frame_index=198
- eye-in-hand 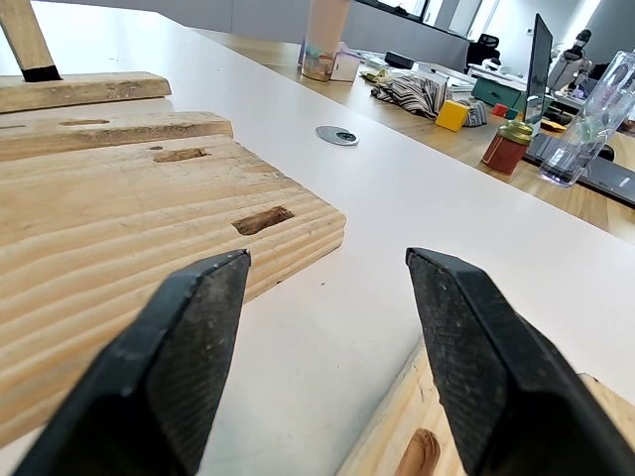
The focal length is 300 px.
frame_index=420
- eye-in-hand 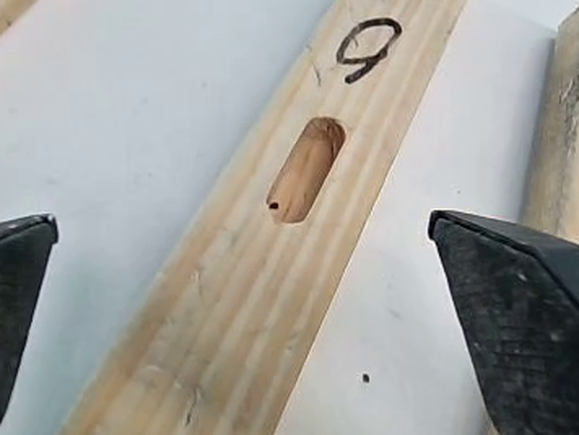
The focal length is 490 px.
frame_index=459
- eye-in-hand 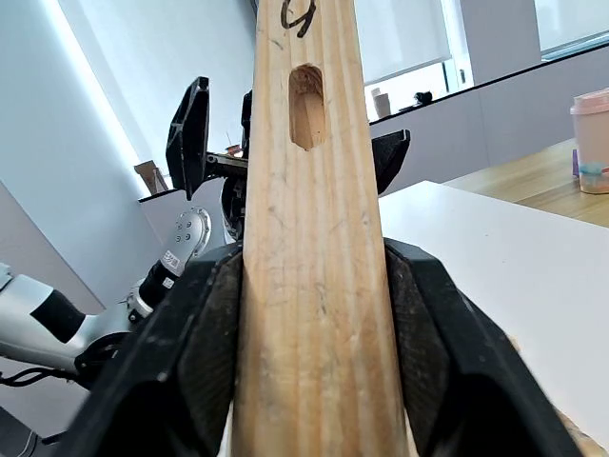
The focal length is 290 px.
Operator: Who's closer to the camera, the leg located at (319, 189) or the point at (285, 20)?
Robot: The leg located at (319, 189).
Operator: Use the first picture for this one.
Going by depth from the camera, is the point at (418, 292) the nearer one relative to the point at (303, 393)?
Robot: Yes.
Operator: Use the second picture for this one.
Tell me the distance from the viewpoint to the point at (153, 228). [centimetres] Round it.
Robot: 12 centimeters.
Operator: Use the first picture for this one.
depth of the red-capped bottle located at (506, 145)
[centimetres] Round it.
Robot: 46 centimeters.
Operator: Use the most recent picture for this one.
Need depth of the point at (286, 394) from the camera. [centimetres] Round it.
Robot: 7 centimeters.
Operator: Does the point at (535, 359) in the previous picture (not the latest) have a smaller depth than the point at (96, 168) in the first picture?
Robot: Yes.
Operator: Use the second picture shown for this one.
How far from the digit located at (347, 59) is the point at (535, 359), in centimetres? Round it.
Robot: 9 centimeters.
